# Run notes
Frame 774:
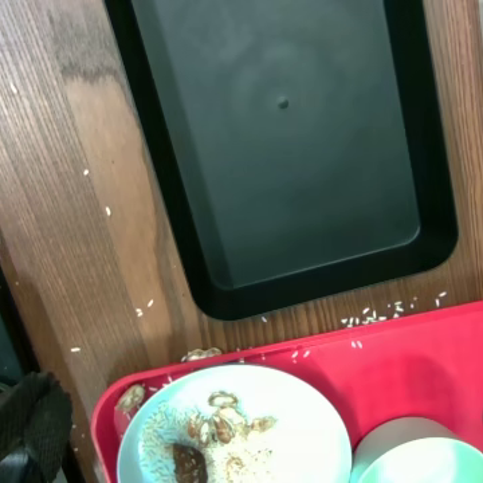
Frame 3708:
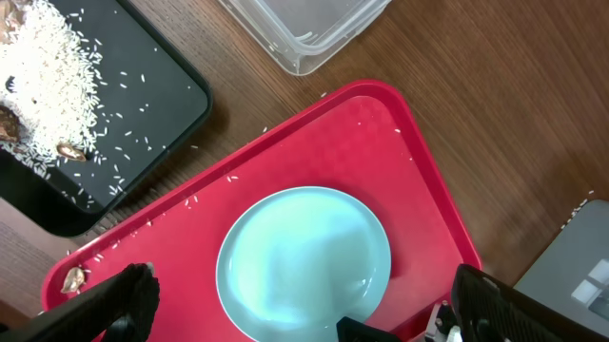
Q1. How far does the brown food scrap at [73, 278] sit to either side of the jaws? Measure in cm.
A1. About 23.1 cm left.

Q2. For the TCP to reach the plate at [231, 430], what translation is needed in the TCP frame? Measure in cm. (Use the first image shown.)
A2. Travel 3.7 cm left, 21.8 cm down and 17.7 cm forward.

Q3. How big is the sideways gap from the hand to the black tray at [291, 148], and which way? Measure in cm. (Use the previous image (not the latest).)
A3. For the black tray at [291, 148]: 1.1 cm right.

